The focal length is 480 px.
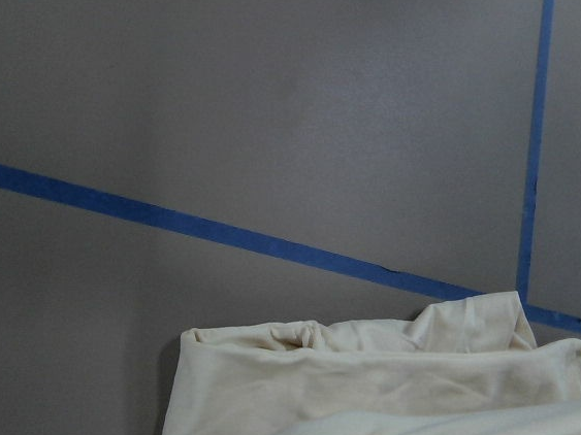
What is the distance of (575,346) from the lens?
11.83 inches

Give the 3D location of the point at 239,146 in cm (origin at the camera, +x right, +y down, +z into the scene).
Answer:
(-2.6, -3.6, 24.8)

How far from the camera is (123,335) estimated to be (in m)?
0.216

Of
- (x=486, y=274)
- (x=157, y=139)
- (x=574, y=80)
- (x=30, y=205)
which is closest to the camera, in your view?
(x=30, y=205)

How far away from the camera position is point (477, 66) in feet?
1.026

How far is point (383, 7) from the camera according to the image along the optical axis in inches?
11.50

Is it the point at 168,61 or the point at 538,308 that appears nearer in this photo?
the point at 168,61

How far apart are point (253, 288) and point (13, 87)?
0.143 m

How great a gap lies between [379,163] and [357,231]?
0.140 feet

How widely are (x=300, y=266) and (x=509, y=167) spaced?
0.521ft

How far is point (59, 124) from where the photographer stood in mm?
218

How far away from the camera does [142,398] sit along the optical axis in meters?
0.215

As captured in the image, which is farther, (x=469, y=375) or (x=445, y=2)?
(x=445, y=2)

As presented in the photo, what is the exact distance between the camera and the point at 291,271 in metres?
0.249

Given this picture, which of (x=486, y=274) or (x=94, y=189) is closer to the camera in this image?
(x=94, y=189)

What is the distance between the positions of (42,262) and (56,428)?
0.071 metres

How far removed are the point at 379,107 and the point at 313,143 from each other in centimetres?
4.9

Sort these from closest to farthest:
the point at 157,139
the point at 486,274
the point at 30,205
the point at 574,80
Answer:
the point at 30,205 < the point at 157,139 < the point at 486,274 < the point at 574,80

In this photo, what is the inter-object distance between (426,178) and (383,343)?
0.103 meters

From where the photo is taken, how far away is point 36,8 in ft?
0.724

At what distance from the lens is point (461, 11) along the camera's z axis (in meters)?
0.314

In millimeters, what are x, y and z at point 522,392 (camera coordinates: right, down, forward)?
(130, 98, 268)

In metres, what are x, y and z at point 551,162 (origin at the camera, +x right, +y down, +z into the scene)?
(0.175, -0.037, 0.325)
